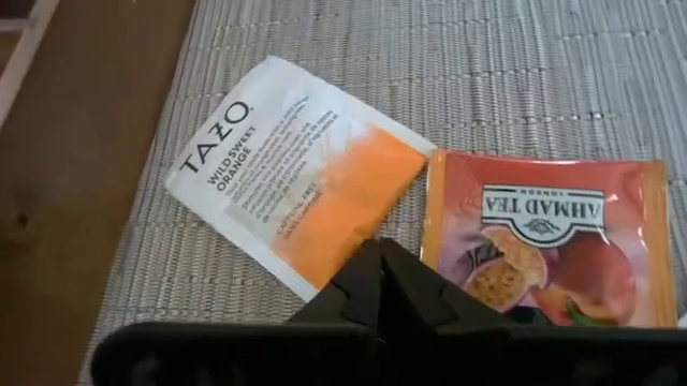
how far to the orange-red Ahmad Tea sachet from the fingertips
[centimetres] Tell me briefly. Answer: Right now, the orange-red Ahmad Tea sachet is 5.2 centimetres from the gripper tips.
